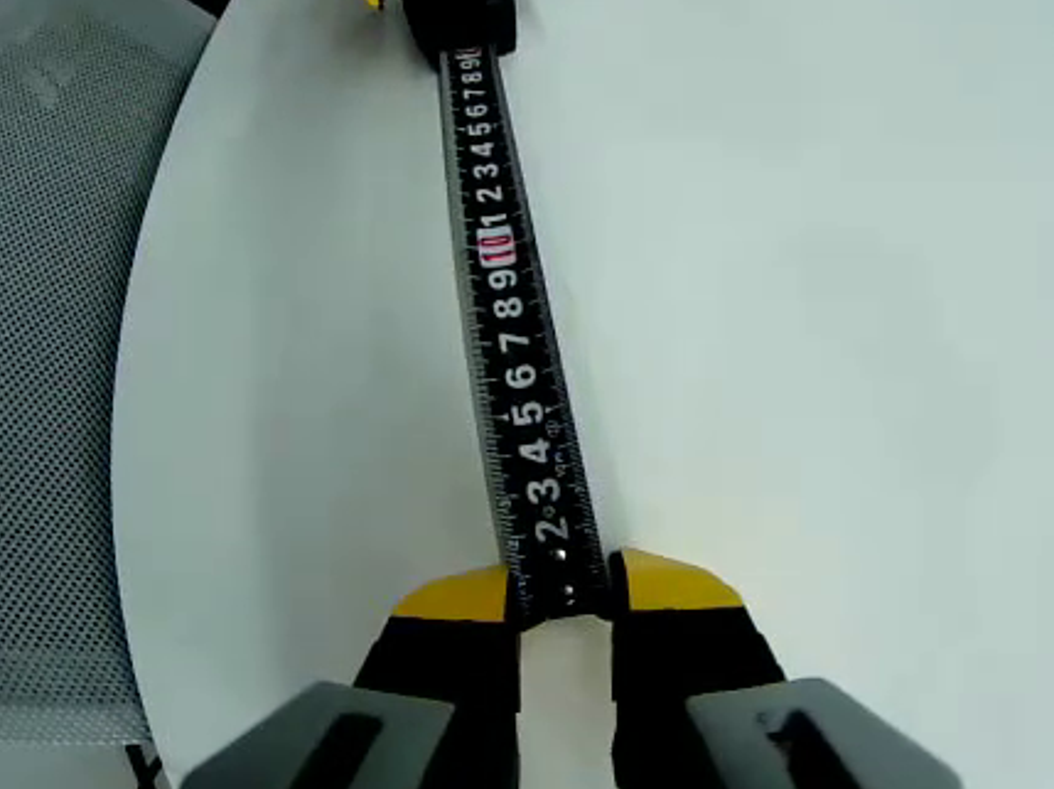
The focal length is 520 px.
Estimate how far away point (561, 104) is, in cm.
18.3
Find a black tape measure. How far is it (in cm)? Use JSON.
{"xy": [534, 473], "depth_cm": 12.2}
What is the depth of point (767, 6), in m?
0.201
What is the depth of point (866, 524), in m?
0.121
